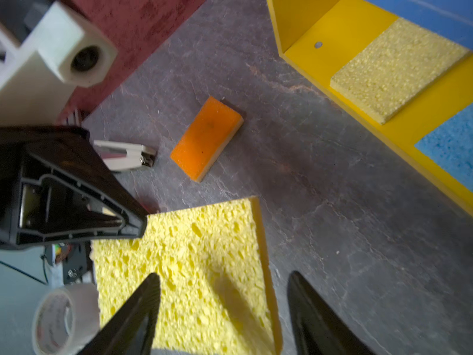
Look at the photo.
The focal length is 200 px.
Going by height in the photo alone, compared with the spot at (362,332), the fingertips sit higher.
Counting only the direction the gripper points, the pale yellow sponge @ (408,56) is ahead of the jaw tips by 7.0 inches.
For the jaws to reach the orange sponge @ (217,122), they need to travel 0.3 inches to the left, 0.7 inches up and 9.6 inches forward.
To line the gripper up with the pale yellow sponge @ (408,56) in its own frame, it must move 3.9 inches up.
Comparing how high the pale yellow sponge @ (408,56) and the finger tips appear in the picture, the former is higher.
